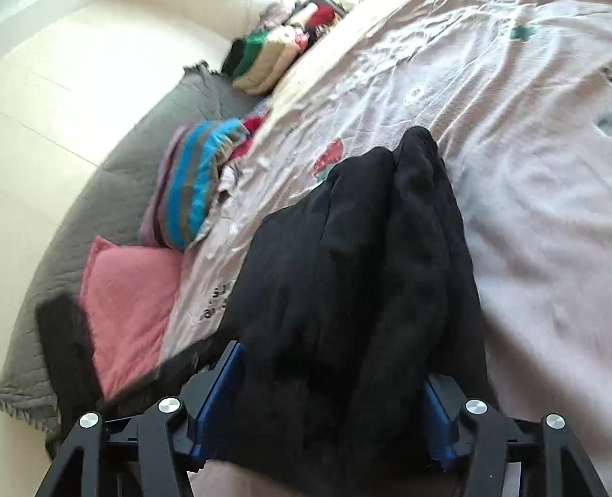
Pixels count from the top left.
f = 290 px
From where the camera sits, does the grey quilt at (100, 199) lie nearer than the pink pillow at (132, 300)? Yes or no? no
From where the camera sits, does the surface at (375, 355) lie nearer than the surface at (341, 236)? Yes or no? yes
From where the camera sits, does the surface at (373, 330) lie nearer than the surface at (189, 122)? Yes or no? yes
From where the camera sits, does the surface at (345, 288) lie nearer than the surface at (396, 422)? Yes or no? no
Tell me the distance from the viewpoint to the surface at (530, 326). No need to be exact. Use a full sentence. The surface at (530, 326) is at a depth of 9 centimeters.
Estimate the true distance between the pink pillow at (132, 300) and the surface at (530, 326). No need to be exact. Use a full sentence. distance from the pink pillow at (132, 300) to the surface at (530, 326) is roughly 98 centimeters
